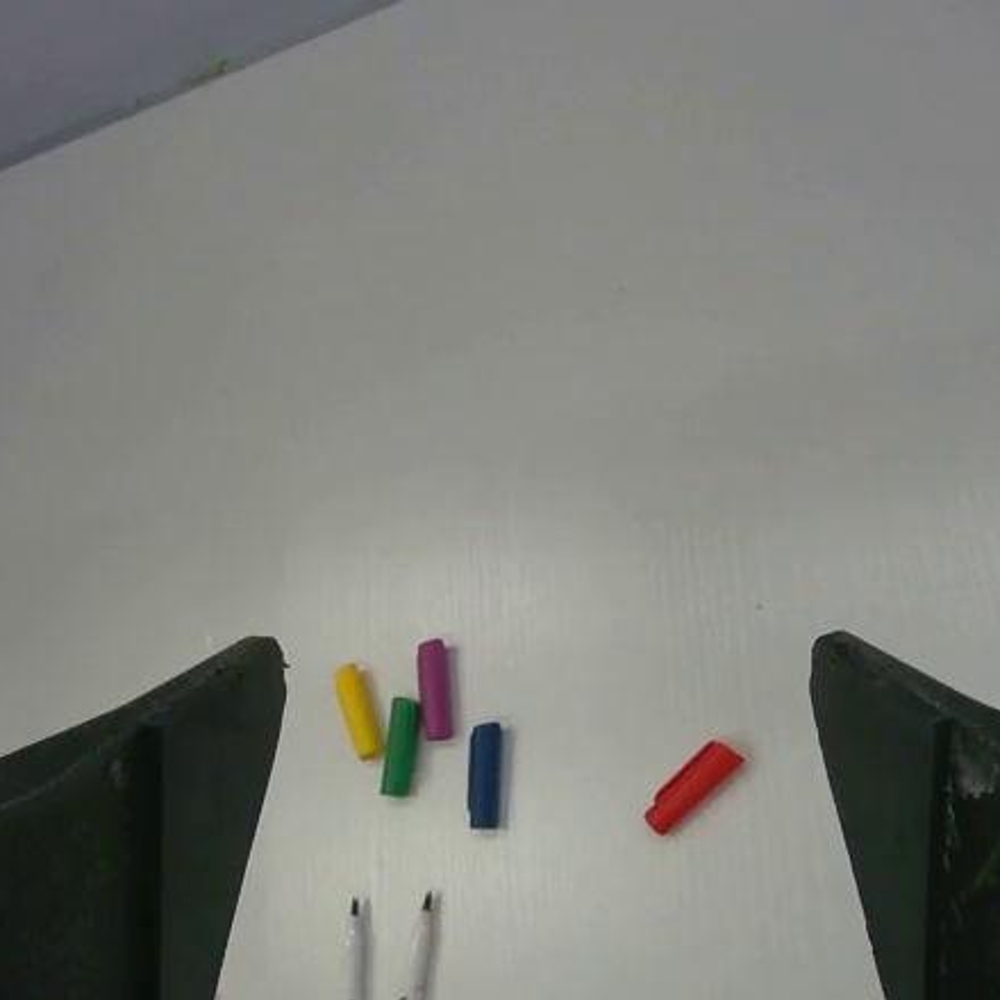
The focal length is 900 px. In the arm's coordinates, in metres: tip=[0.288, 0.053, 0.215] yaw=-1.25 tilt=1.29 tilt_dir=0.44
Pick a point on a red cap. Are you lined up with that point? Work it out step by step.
Red cap: pixel (714, 762)
Where the gripper would land if it went straight down: (765, 784)
Gap right in the image ~ -0.016 m
Gap up in the image ~ 0.007 m
Image right, in the arm's axes = (cos(yaw), sin(yaw)) = (cos(-1.25), sin(-1.25)) = (0.315, -0.949)
Image up, in the arm's axes = (-sin(yaw), cos(yaw)) = (0.949, 0.315)
Move = gap right * image right + gap up * image up = -0.016 * (0.315, -0.949) + 0.007 * (0.949, 0.315) = (0.002, 0.017) m
New position = tip + move = (0.288, 0.053) + (0.002, 0.017) = (0.290, 0.070) m
Distance to move = sqrt(0.002**2 + 0.017**2) = 0.017 m
Lined up (within 0.02 m)? 0.017 < 0.02, so yes
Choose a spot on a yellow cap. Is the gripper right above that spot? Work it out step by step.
Yellow cap: pixel (351, 692)
Where the gripper would land if it went straight down: (765, 784)
Gap right in the image ~ -0.173 m
Gap up in the image ~ 0.047 m
Image right, in the arm's axes = (cos(yaw), sin(yaw)) = (cos(-1.25), sin(-1.25)) = (0.315, -0.949)
Image up, in the arm's axes = (-sin(yaw), cos(yaw)) = (0.949, 0.315)
Move = gap right * image right + gap up * image up = -0.173 * (0.315, -0.949) + 0.047 * (0.949, 0.315) = (-0.010, 0.179) m
New position = tip + move = (0.288, 0.053) + (-0.010, 0.179) = (0.278, 0.232) m
Distance to move = sqrt((-0.010)**2 + 0.179**2) = 0.179 m
Lined up (within 0.02 m)? 0.179 >= 0.02, so no
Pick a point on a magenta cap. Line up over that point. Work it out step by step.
Magenta cap: pixel (432, 669)
Where the gripper would land if it went straight down: (765, 784)
Gap right in the image ~ -0.133 m
Gap up in the image ~ 0.053 m
Image right, in the arm's axes = (cos(yaw), sin(yaw)) = (cos(-1.25), sin(-1.25)) = (0.315, -0.949)
Image up, in the arm's axes = (-sin(yaw), cos(yaw)) = (0.949, 0.315)
Move = gap right * image right + gap up * image up = -0.133 * (0.315, -0.949) + 0.053 * (0.949, 0.315) = (0.008, 0.143) m
New position = tip + move = (0.288, 0.053) + (0.008, 0.143) = (0.296, 0.196) m
Distance to move = sqrt(0.008**2 + 0.143**2) = 0.143 m
Already lined up (within 0.02 m)? 0.143 >= 0.02, so no
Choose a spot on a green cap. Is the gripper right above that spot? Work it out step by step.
Green cap: pixel (403, 737)
Where the gripper would land if it went straight down: (765, 784)
Gap right in the image ~ -0.146 m
Gap up in the image ~ 0.025 m
Image right, in the arm's axes = (cos(yaw), sin(yaw)) = (cos(-1.25), sin(-1.25)) = (0.315, -0.949)
Image up, in the arm's axes = (-sin(yaw), cos(yaw)) = (0.949, 0.315)
Move = gap right * image right + gap up * image up = -0.146 * (0.315, -0.949) + 0.025 * (0.949, 0.315) = (-0.022, 0.146) m
New position = tip + move = (0.288, 0.053) + (-0.022, 0.146) = (0.266, 0.199) m
Distance to move = sqrt((-0.022)**2 + 0.146**2) = 0.148 m
Lined up (within 0.02 m)? 0.148 >= 0.02, so no
